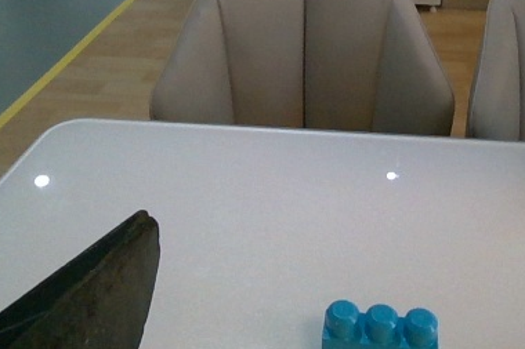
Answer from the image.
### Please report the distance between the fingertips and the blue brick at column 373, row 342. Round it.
About 38 centimeters

